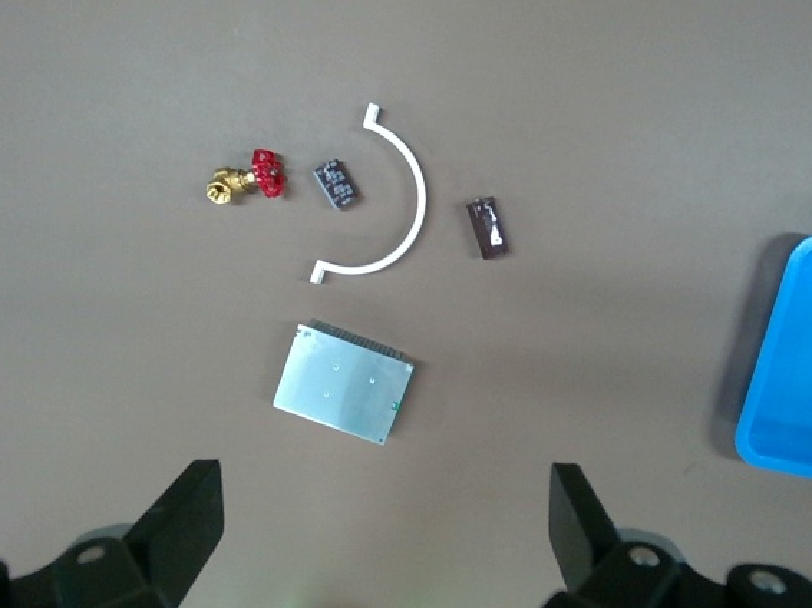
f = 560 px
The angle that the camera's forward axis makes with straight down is 12 degrees.
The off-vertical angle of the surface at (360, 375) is 89 degrees.
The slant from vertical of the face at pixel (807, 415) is 89 degrees.
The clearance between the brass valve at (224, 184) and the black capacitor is 223 millimeters.
